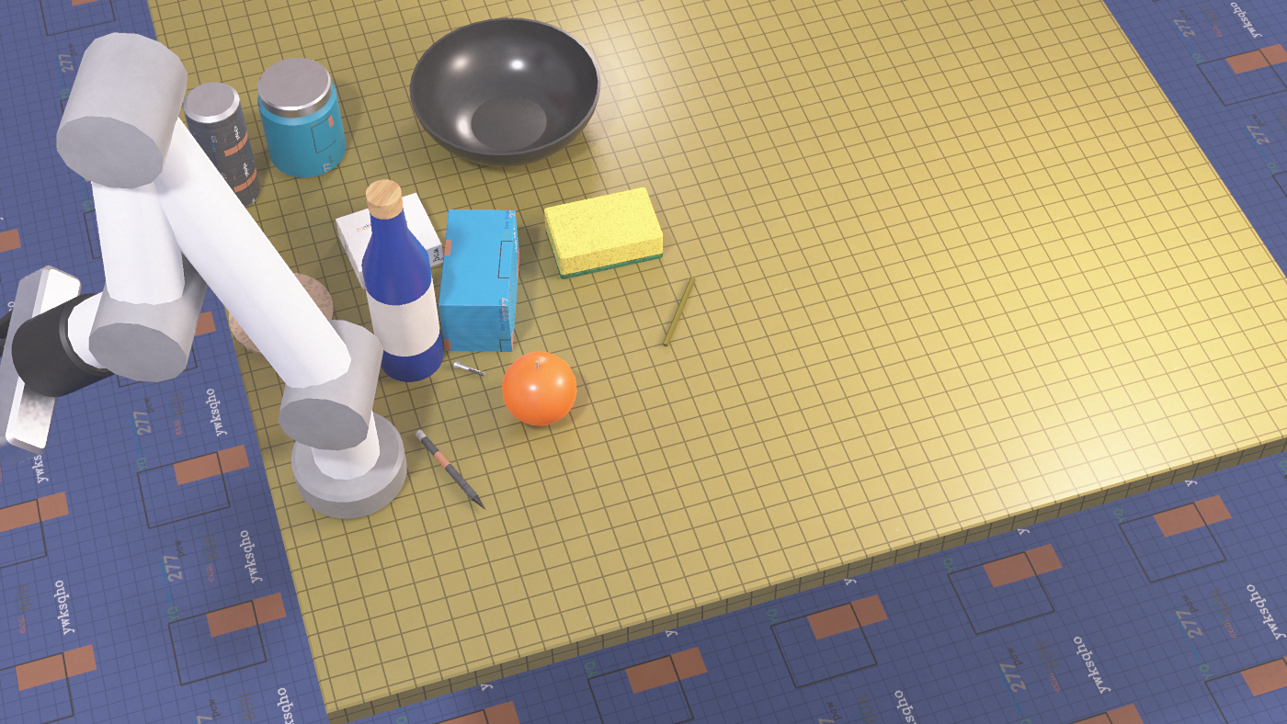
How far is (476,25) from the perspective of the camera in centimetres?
208.0

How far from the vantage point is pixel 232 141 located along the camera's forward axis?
6.340 ft

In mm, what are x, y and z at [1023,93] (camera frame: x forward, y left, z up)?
(2093, -393, 278)

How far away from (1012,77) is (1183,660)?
2.955ft

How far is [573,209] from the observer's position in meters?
1.96

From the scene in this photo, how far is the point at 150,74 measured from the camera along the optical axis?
1.44 m

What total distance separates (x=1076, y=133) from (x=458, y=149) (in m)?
0.63

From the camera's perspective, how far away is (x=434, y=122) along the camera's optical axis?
6.713ft

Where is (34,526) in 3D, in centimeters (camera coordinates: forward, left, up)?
(274.8, 82.7, -22.4)

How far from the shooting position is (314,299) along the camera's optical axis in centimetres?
193.6

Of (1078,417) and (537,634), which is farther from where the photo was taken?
(1078,417)

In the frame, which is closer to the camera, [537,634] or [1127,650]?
[537,634]

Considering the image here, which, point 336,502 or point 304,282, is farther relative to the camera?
point 304,282

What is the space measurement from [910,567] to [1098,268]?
32.72 inches

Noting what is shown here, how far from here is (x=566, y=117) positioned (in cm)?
206.6

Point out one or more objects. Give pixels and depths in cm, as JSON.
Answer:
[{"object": "jar", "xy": [301, 118], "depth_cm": 196.5}, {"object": "bowl", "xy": [506, 91], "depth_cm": 209.6}]

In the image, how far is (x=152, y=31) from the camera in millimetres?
3319

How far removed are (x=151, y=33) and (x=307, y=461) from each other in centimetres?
173.0
